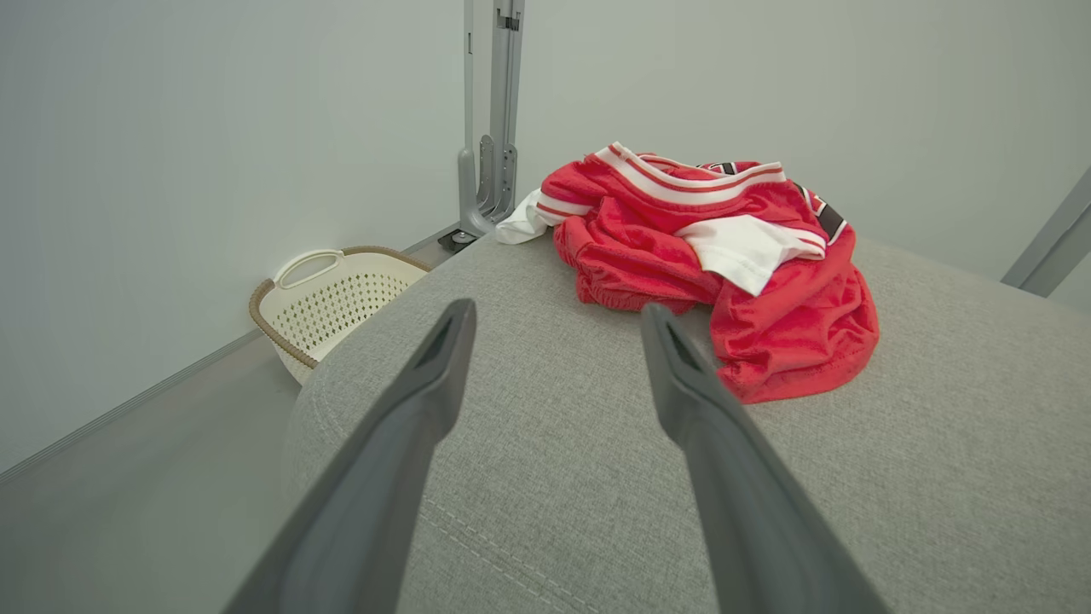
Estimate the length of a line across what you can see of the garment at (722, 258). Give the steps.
Actual size ~ 22.8 cm
Edge pixels: (570, 163), (871, 351)
Size in pixels = sqrt((871 - 570)**2 + (351 - 163)**2) = 355 px
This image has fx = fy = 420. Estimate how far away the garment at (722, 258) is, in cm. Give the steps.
Depth = focal length * actual size / size in pixels = 420 * 22.8 / 355 = 27.0 cm
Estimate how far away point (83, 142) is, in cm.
37.5
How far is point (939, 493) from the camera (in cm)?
19.6
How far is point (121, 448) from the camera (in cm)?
49.4
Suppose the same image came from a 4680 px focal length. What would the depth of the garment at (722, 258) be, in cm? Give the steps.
Depth = focal length * actual size / size in pixels = 4680 * 22.8 / 355 = 300.6 cm
